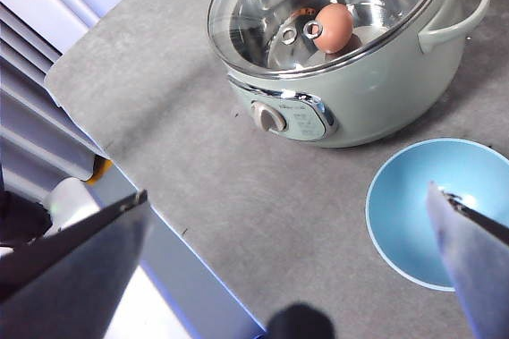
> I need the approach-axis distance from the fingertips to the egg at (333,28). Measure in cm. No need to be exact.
31
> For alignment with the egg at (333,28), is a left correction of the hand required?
No
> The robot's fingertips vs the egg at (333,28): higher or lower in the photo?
Lower
